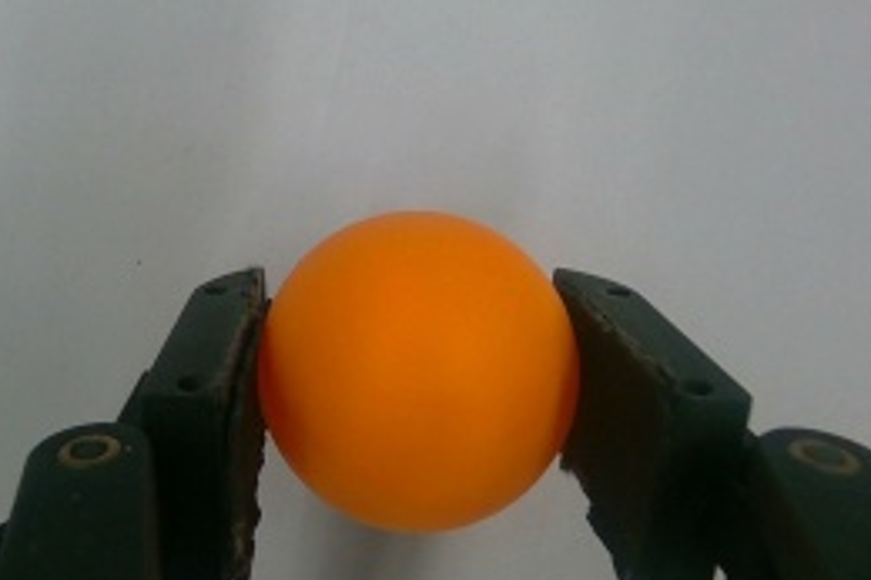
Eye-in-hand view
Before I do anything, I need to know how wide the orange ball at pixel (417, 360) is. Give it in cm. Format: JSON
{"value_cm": 3.6}
